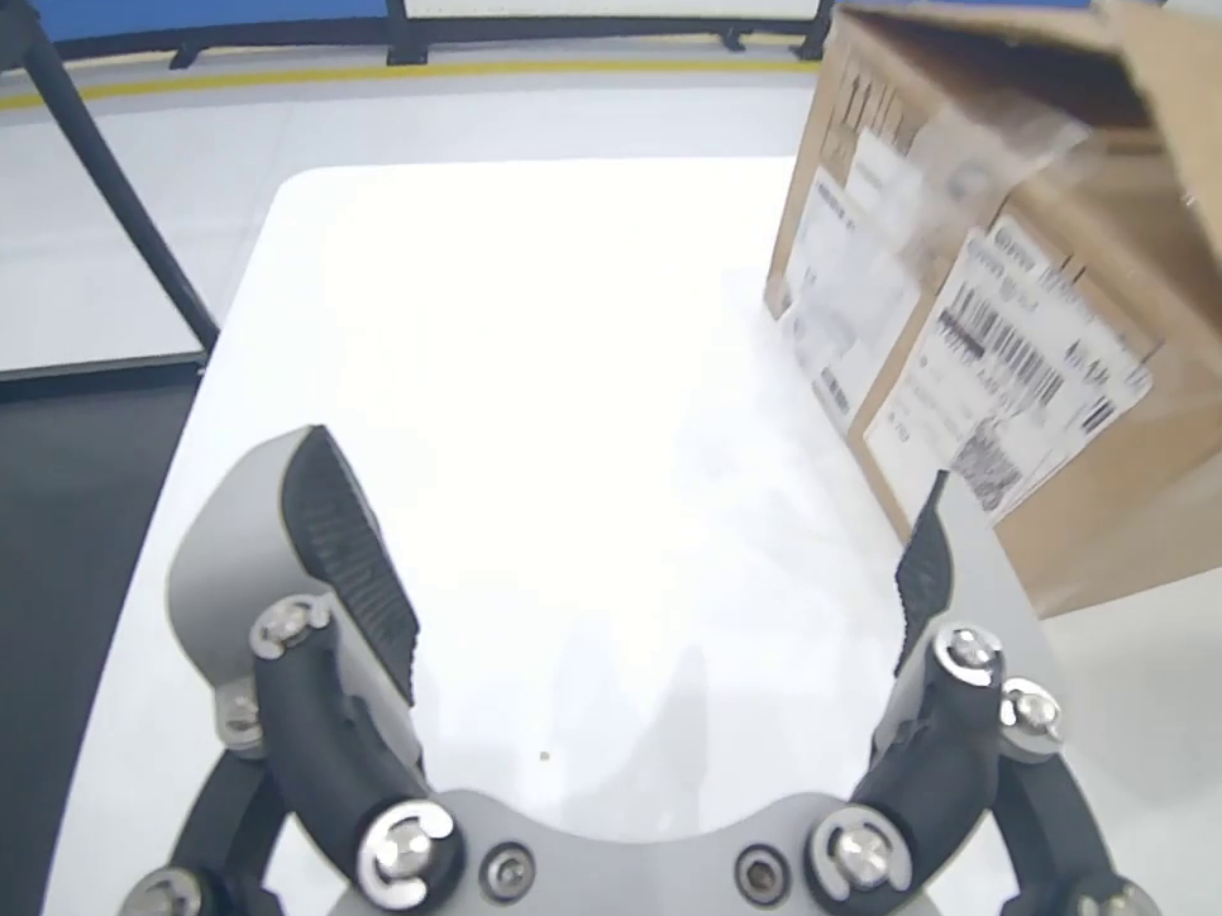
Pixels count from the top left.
1. Planning a pinch grasp on the label at pixel [1016, 376]: how wide is it? Use cm. Answer in JSON.
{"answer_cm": 7.0}
2. How far does the label at pixel [1016, 376] lie from the point of view of this shot? Use cm. Answer in JSON.
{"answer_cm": 19.4}
3. Checking: how far is the box at pixel [1111, 265] from my camera right now? Use cm. Answer in JSON.
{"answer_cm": 15.5}
